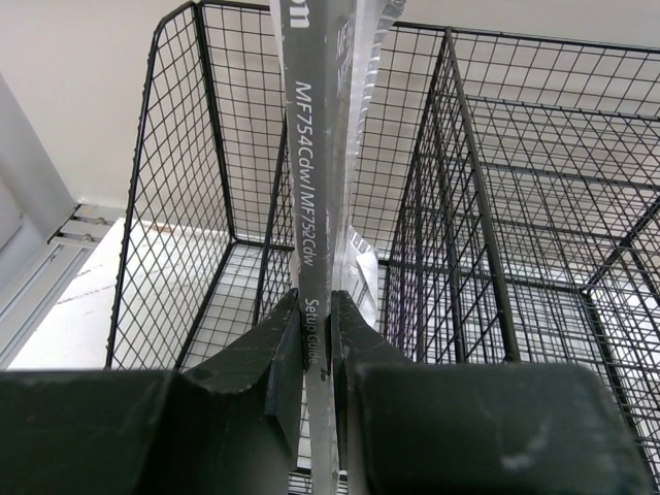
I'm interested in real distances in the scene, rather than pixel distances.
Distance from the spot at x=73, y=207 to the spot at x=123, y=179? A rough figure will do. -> Approximately 10 cm
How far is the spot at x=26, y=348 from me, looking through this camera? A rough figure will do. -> Approximately 36 cm
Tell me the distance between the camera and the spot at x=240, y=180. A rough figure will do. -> Approximately 42 cm
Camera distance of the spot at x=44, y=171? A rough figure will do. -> Approximately 48 cm
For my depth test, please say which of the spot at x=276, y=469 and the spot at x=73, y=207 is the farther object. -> The spot at x=73, y=207
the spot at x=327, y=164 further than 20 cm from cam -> No
